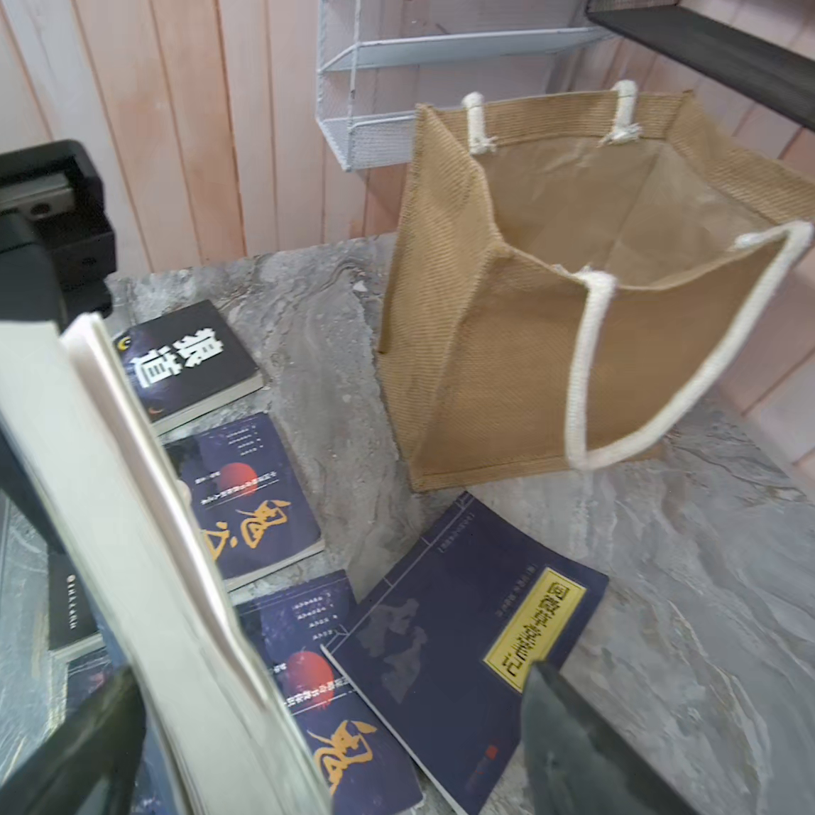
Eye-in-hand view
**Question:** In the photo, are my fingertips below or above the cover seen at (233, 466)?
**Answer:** In the photo, the fingertips are below the cover seen at (233, 466).

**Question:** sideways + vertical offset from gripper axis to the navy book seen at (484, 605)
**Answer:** Aligning the claw with the navy book seen at (484, 605) in the gripper's own frame takes 11.0 centimetres right and 19.1 centimetres down.

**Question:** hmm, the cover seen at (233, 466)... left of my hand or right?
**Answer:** The cover seen at (233, 466)? left.

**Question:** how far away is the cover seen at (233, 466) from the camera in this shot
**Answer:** 43.9 centimetres.

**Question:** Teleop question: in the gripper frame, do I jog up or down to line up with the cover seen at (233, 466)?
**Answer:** In gripper coordinates, pointing straight at the cover seen at (233, 466) requires the gripper to move down.

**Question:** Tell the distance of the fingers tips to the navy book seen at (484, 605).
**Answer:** The navy book seen at (484, 605) is 30.1 centimetres away.

